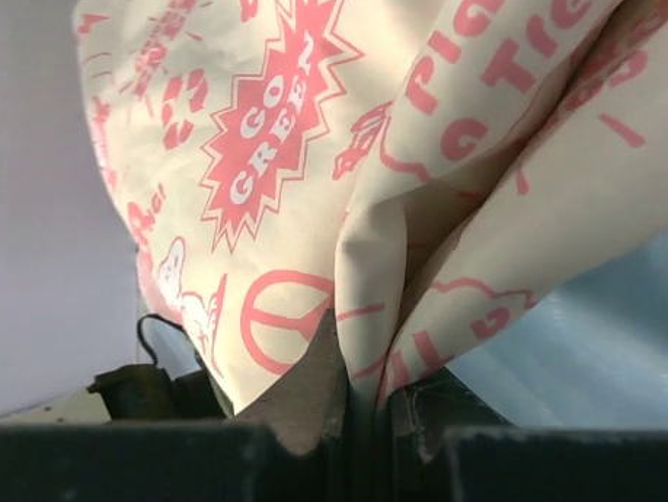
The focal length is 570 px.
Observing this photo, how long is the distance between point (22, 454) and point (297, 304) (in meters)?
0.096

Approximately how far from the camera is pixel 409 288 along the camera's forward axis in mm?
97

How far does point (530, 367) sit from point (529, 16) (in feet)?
0.853

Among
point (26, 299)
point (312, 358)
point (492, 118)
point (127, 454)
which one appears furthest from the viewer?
point (26, 299)

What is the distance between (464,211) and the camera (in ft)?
0.303

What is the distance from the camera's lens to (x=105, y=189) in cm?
77.0

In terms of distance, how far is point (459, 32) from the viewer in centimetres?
8.0

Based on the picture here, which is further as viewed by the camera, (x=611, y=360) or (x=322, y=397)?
(x=611, y=360)

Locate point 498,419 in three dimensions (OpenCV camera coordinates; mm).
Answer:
(22, 23, 75)

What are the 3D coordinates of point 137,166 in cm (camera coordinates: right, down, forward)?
(-6.9, -3.0, 20.6)

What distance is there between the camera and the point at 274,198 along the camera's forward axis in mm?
139

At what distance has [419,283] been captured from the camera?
3.70 inches

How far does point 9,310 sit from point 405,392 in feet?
2.681

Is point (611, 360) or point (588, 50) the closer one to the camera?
point (588, 50)

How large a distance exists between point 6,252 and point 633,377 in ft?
2.406

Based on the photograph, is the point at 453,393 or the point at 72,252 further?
the point at 72,252

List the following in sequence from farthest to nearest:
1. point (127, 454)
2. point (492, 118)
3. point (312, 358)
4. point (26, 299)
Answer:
1. point (26, 299)
2. point (312, 358)
3. point (492, 118)
4. point (127, 454)

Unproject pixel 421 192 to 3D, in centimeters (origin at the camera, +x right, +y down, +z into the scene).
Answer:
(1.4, -0.9, 8.8)

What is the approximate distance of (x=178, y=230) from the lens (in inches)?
6.89

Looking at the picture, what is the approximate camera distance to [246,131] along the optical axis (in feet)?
0.503

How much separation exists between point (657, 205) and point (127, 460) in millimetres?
72

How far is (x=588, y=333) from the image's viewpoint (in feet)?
0.848

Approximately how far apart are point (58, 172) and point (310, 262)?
0.689m
